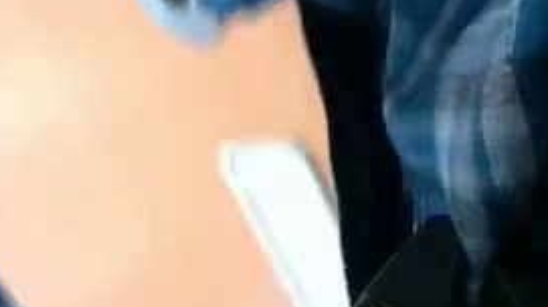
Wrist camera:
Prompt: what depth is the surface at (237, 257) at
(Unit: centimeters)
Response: 53.6 centimeters

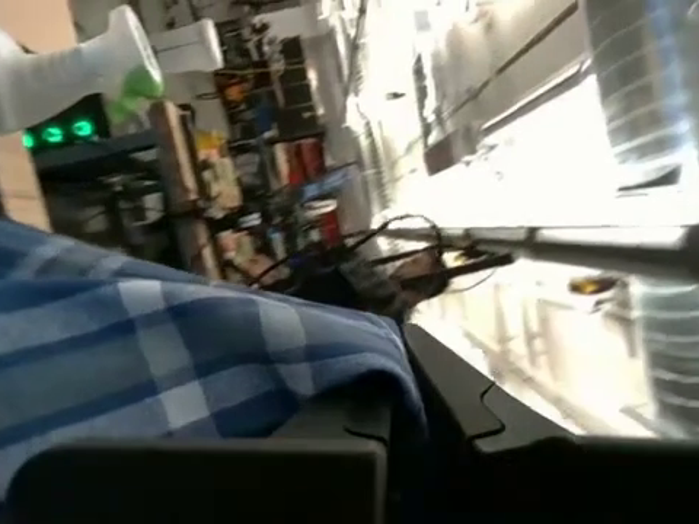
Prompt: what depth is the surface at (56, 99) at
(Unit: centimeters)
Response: 43.5 centimeters

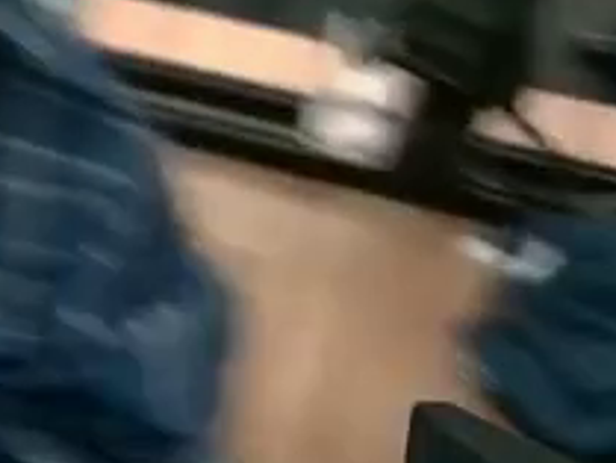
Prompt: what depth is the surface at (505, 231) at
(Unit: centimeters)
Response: 68.6 centimeters

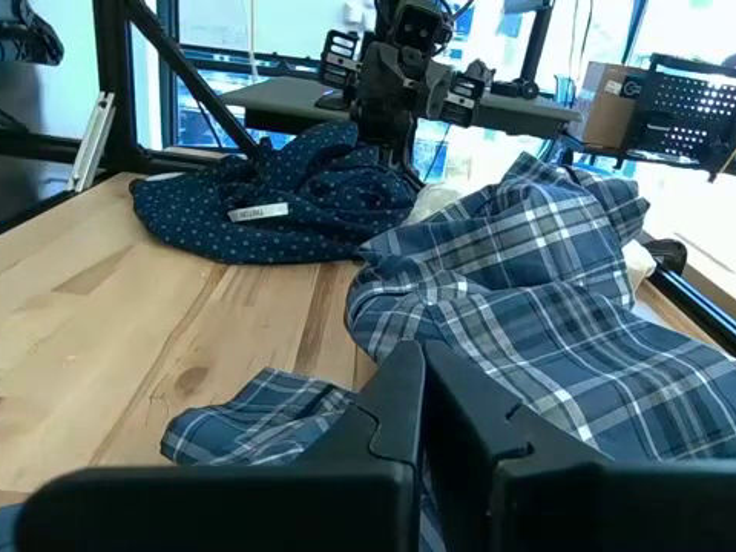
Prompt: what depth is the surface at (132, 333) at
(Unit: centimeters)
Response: 37.8 centimeters

